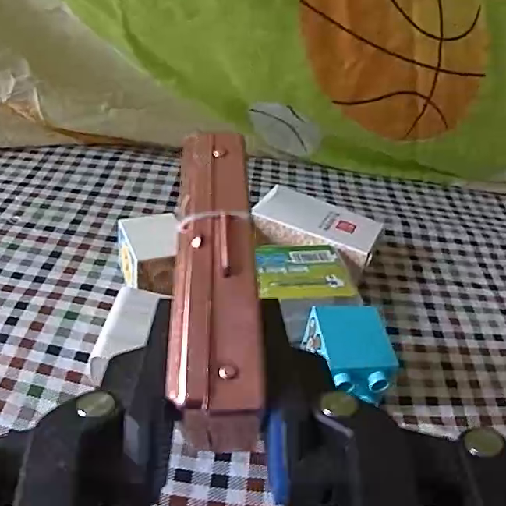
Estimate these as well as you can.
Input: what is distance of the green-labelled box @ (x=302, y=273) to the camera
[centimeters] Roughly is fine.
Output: 24 centimeters.
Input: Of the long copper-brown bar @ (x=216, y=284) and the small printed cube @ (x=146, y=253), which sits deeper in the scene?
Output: The small printed cube.
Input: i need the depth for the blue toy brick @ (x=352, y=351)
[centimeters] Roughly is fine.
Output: 19 centimeters.
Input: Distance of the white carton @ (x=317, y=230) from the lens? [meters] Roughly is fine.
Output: 0.27 meters.
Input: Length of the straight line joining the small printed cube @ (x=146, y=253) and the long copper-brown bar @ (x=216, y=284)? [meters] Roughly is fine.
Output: 0.14 meters.
